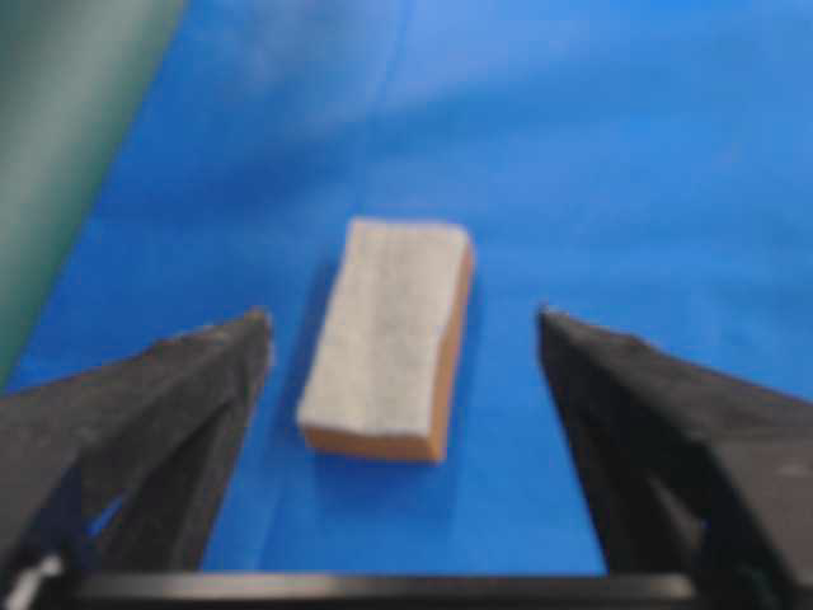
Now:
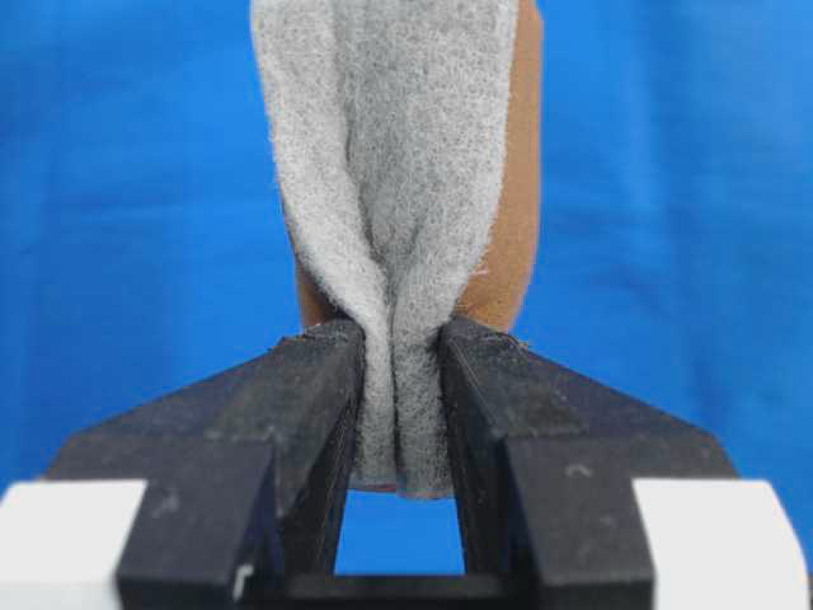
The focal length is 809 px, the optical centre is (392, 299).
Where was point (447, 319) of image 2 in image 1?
moved
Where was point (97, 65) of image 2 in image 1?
[424, 127]
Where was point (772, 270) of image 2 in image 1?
out of view
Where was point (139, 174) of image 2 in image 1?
[449, 209]
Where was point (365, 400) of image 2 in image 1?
moved
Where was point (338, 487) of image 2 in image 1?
on the gripper
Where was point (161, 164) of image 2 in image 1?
[470, 204]
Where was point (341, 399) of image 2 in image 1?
on the gripper
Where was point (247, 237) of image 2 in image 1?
[542, 267]
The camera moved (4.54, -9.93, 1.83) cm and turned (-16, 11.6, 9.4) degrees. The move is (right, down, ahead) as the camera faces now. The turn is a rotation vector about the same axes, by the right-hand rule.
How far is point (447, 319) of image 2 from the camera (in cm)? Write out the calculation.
Match in image 1: it moved, so can't triangulate
Estimated depth ≈ 14.6 cm
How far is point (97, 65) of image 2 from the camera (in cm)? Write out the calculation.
Match in image 1: (424, 127)
Lens distortion: small
With the camera's turn undone = (424, 127) rotated by (16, -11.6, -9.4) degrees = (200, -125)
Disparity in y = -125 − 65 = -190 px
Pixels from centre = -125 − 299 = -424 px
Depth = (focal length × move down − pixels from centre × move ahead) / disparity = (809 × (-9.93) − (-424) × 1.83) / (-190) = (-8033.37 − (-775.92)) / (-190) = -7257.45 / (-190) = 38.2 cm
